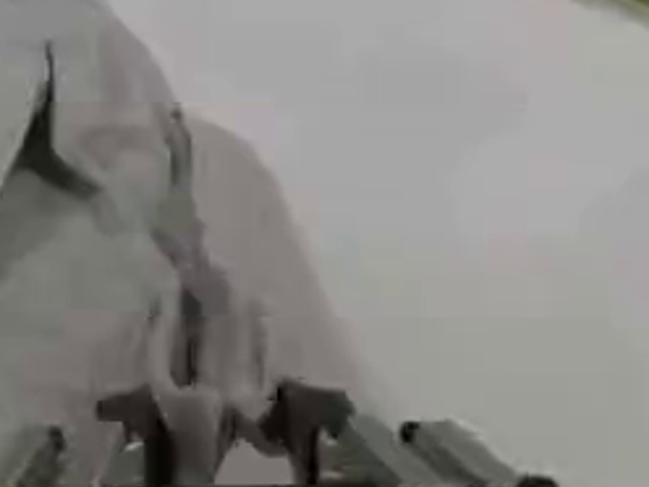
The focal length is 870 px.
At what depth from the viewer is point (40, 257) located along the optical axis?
0.918ft

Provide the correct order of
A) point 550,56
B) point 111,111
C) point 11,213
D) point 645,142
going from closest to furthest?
point 11,213, point 111,111, point 645,142, point 550,56

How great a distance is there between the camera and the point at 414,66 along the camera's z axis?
1.773 ft

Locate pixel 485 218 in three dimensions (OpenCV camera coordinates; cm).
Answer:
(7.4, -1.2, 42.2)

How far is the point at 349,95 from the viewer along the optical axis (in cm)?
48.5

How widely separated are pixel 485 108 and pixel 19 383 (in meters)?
0.359

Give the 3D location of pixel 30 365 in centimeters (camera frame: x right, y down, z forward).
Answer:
(-8.4, 3.5, 23.9)

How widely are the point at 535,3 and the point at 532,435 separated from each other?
47.6cm

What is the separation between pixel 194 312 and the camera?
0.270 m

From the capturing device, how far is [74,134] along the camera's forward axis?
33.3 centimetres

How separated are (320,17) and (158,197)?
27.8 centimetres

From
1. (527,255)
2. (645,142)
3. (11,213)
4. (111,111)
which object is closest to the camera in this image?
(11,213)

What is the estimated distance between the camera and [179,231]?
1.027 feet

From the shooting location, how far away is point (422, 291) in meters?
0.361

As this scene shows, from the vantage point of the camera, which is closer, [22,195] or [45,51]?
[22,195]

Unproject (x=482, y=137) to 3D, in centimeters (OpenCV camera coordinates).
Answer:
(8.4, -5.8, 48.9)

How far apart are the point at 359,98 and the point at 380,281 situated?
16.0 cm

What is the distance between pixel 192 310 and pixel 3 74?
163mm

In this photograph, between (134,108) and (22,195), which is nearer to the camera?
(22,195)

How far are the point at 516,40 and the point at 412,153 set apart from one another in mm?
217

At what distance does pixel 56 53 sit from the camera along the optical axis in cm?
38.7

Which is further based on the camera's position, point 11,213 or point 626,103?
point 626,103

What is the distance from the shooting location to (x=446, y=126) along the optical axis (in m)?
0.488
